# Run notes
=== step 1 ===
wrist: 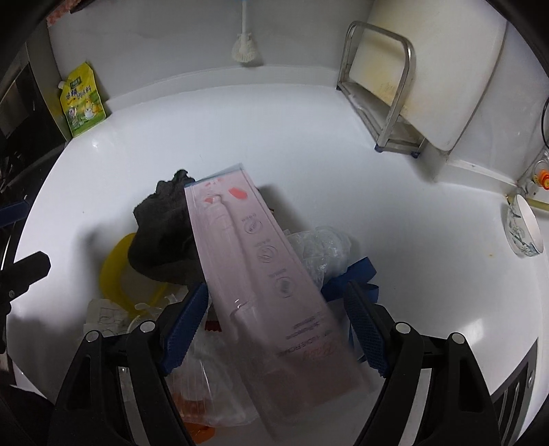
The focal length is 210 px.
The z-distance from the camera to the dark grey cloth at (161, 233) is 0.135 m.
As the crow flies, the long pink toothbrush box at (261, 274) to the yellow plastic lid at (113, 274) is 0.157 m.
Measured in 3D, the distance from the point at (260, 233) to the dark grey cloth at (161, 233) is 0.072 m.
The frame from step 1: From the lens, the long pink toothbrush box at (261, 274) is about 0.116 m away.
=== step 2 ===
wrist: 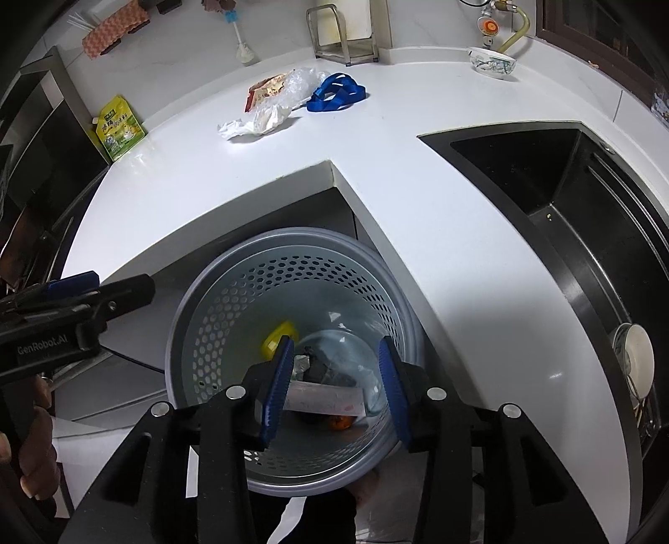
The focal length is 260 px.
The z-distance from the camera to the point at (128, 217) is 0.260 m.
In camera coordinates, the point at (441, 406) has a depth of 0.070 m.
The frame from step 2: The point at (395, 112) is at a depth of 0.259 m.
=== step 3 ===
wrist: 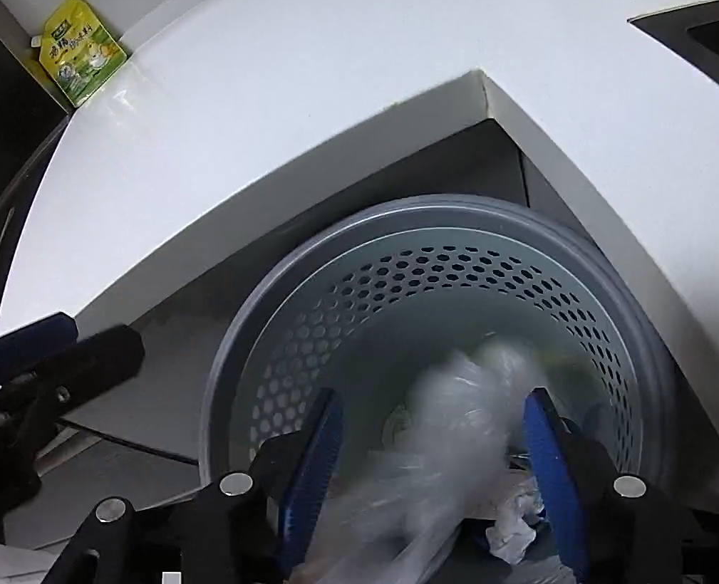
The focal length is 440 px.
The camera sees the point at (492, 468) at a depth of 0.333 m.
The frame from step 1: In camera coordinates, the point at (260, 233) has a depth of 0.131 m.
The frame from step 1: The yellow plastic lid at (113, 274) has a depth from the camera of 0.159 m.
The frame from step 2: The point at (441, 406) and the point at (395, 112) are 0.317 m apart.
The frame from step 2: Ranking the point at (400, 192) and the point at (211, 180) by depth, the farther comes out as the point at (211, 180).
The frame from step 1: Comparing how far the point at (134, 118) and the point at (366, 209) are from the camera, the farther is the point at (134, 118).
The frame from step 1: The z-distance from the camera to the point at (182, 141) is 0.255 m.
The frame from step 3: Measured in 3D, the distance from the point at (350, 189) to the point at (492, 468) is 0.250 m.
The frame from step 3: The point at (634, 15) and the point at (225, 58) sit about 0.330 m from each other.
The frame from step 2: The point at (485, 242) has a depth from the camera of 0.154 m.
